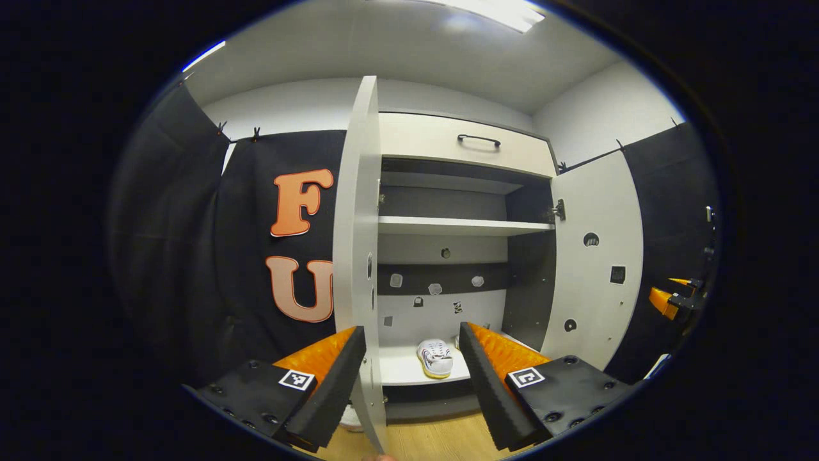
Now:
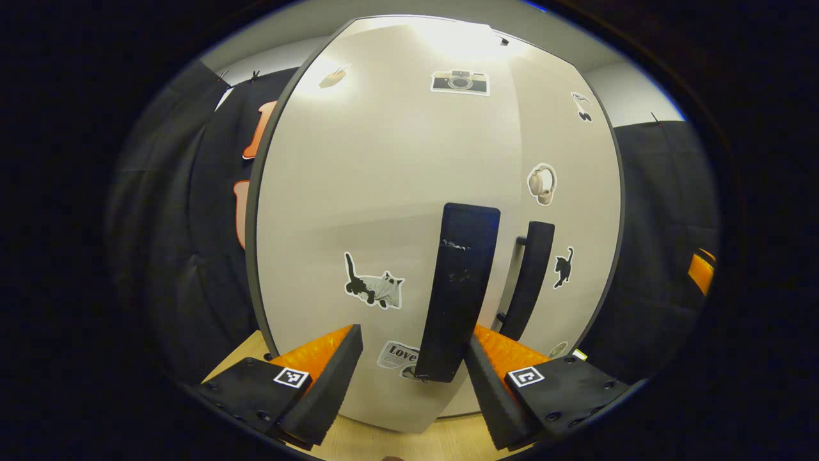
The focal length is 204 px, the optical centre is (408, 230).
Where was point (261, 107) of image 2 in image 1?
[277, 180]
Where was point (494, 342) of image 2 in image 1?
on the gripper
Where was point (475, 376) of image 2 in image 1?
on the gripper
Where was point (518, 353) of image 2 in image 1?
on the gripper
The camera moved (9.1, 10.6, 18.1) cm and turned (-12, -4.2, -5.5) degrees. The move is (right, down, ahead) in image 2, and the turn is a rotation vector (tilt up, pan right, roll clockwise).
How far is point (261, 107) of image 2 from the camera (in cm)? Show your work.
Match in image 1: (277, 180)
Lens distortion: too large to triangulate
Depth by eye: about 51.3 cm
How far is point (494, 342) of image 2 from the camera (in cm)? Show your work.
Match in image 1: it moves with the camera, so can't triangulate
Depth by eye: about 10.4 cm
